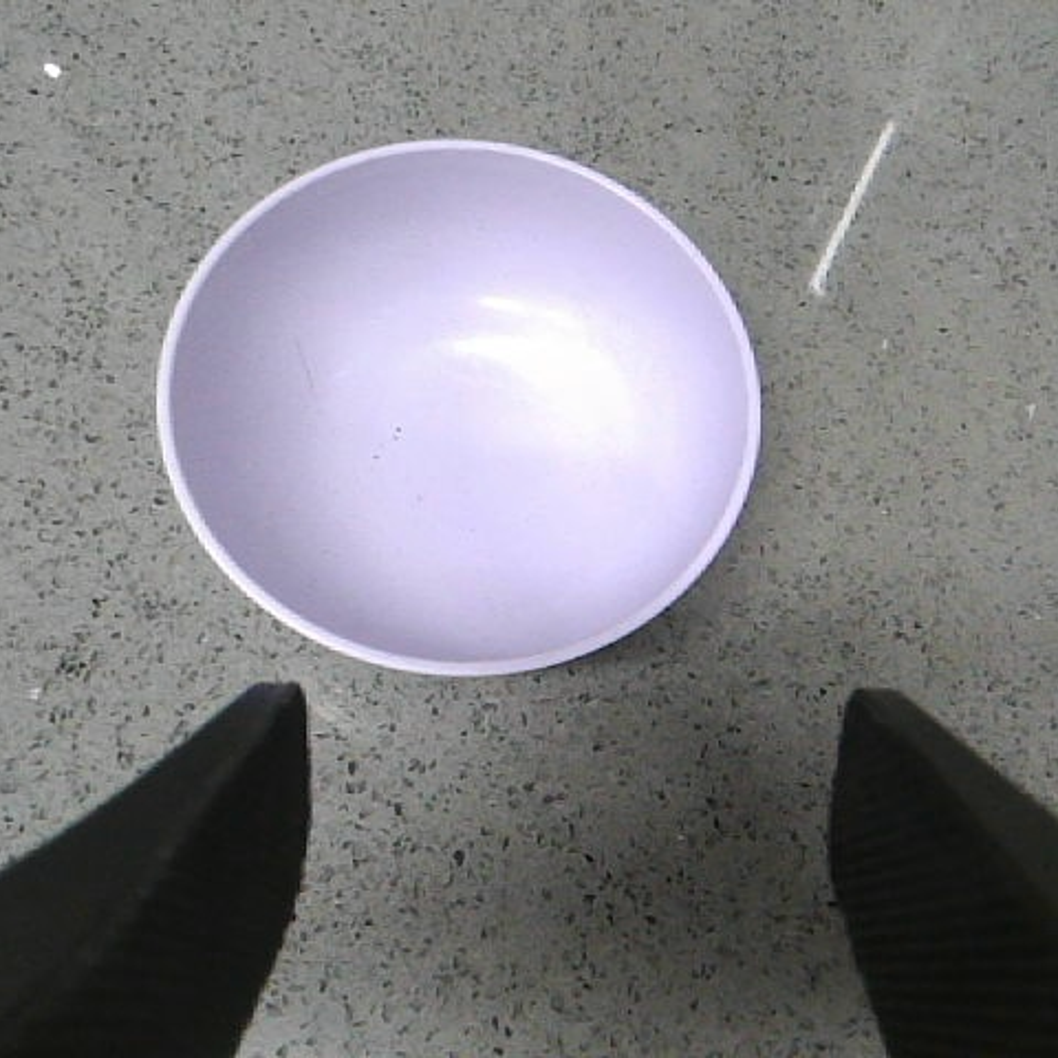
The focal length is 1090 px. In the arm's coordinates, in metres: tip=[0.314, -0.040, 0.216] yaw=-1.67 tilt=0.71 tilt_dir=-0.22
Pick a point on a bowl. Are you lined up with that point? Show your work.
Bowl: pixel (457, 417)
Going straight down, the gripper lands at: (498, 829)
Error right in the image ~ -0.015 m
Error up in the image ~ 0.105 m
Image right, in the arm's axes = (cos(yaw), sin(yaw)) = (cos(-1.67), sin(-1.67)) = (-0.099, -0.995)
Image up, in the arm's axes = (-sin(yaw), cos(yaw)) = (0.995, -0.099)
Move = error right * image right + error up * image up = -0.015 * (-0.099, -0.995) + 0.105 * (0.995, -0.099) = (0.106, 0.005) m
Target = tip + move = (0.314, -0.040) + (0.106, 0.005) = (0.420, -0.035) m
Distance to move = sqrt(0.106**2 + 0.005**2) = 0.106 m
Lined up (within 0.02 m)? 0.106 >= 0.02, so no
